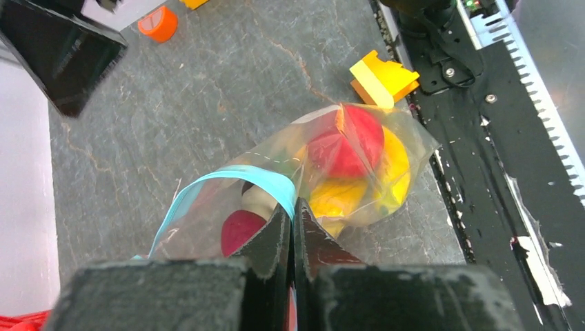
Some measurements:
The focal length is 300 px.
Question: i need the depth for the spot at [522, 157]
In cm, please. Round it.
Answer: 32

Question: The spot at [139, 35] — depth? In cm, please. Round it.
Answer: 58

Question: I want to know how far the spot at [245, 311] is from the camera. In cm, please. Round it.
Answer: 3

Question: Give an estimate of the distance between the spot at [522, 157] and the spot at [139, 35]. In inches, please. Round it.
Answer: 26

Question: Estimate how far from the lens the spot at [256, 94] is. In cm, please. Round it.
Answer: 46

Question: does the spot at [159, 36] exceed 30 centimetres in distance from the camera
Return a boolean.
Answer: True

